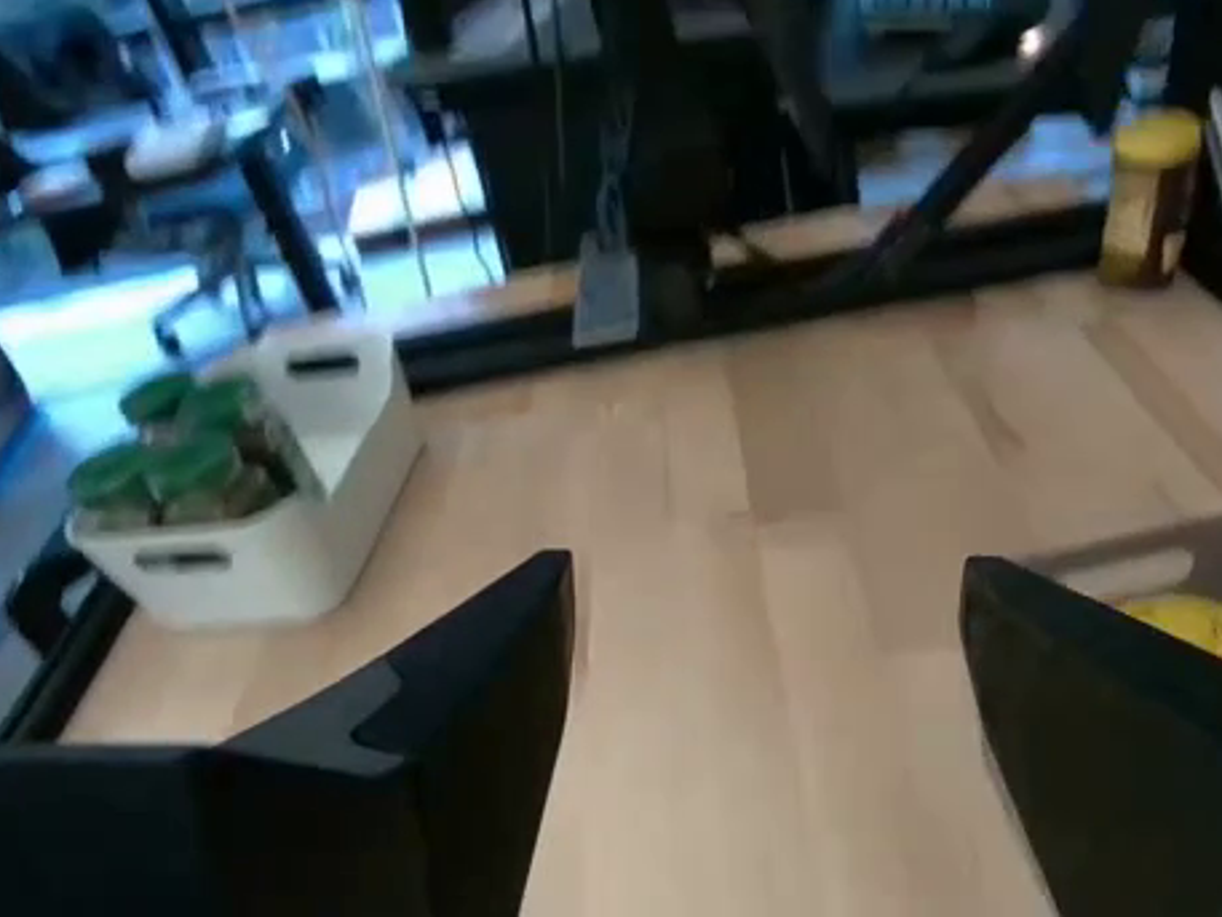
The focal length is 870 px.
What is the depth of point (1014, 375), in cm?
55.0
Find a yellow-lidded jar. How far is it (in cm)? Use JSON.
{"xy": [1156, 143], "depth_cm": 54.0}
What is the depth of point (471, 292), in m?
0.770
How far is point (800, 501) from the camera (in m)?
0.494
